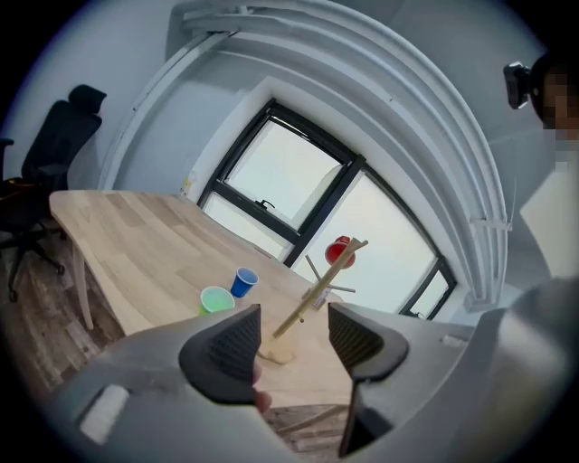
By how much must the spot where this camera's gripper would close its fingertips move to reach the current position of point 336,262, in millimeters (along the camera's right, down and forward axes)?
(85, 5, 178)

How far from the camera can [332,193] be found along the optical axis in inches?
40.98

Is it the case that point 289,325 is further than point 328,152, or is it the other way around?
point 328,152

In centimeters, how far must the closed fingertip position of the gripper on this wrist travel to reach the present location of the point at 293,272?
76.9

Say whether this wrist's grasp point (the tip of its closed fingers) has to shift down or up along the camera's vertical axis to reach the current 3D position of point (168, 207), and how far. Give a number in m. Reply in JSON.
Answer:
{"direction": "up", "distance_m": 0.194}

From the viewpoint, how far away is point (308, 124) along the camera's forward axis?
95.4cm

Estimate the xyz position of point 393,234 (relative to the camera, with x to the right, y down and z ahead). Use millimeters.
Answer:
(1009, -14, 1211)

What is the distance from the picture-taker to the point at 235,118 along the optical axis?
2.430 feet

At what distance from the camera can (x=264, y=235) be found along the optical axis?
1.153 metres

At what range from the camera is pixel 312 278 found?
4.144 ft

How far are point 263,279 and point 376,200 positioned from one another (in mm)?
1197

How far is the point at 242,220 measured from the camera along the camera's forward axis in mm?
1118

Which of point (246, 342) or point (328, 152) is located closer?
point (246, 342)

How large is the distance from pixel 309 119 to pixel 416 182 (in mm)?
991

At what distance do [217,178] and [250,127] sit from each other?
0.497m

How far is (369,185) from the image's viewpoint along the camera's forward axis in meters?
1.119

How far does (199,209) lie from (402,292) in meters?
2.199

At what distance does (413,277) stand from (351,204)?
4.101 feet

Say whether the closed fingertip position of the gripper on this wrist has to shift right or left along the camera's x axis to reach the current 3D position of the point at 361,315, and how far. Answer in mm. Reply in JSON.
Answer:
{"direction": "right", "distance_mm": 37}

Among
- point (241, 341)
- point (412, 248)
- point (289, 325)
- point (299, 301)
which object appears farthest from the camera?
point (412, 248)

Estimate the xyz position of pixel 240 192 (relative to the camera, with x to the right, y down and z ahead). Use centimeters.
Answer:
(-46.0, -37.9, 110.5)

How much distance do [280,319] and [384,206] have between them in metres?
1.314

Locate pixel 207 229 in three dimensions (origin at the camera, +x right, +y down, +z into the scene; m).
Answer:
(-0.438, -0.034, 0.630)

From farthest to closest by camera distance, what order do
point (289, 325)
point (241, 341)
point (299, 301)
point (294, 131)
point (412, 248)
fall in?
point (412, 248), point (294, 131), point (299, 301), point (289, 325), point (241, 341)

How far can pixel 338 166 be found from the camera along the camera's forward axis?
1.060m

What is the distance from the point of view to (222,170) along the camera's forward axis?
0.993 metres
